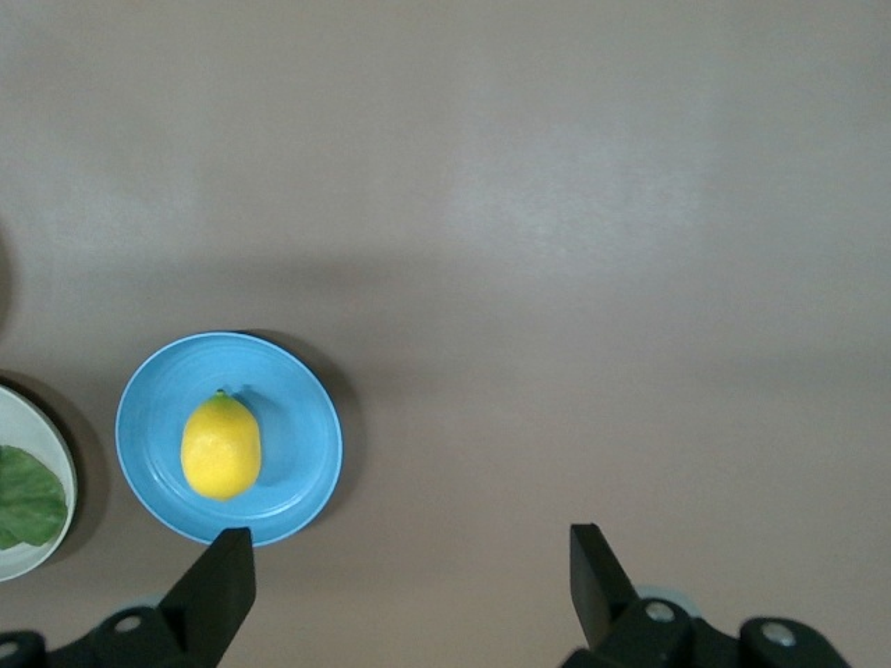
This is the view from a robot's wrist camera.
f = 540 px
real distance the dark green lettuce at (x=25, y=498) to the blue plate at (x=301, y=414)	0.265 meters
the yellow lemon at (x=222, y=446)_width	0.060 meters
the yellow lemon at (x=222, y=446) actual length	0.091 meters
